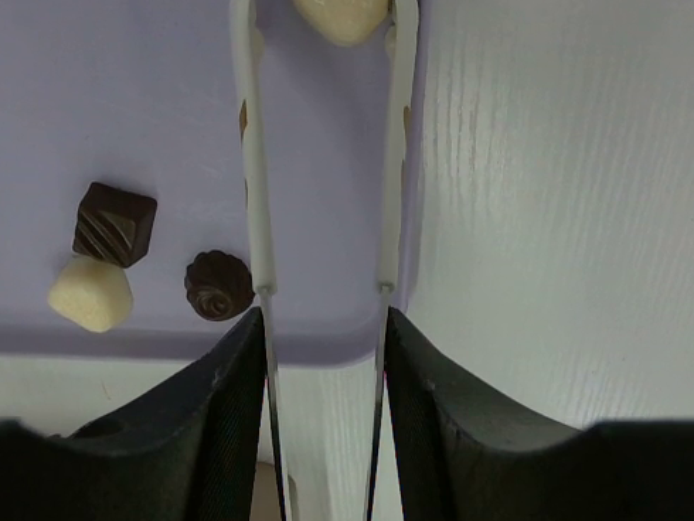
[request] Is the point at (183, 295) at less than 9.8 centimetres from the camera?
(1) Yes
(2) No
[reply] (2) No
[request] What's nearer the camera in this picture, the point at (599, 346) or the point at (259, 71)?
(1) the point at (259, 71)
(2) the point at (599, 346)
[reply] (1) the point at (259, 71)
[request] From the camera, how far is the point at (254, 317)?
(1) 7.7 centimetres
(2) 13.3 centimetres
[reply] (2) 13.3 centimetres
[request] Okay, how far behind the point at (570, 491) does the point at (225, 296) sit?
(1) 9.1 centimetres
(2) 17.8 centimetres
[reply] (2) 17.8 centimetres
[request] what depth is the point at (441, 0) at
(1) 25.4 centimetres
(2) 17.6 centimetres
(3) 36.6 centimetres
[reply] (2) 17.6 centimetres
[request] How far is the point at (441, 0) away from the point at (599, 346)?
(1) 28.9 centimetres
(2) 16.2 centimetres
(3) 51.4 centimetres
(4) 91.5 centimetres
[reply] (2) 16.2 centimetres
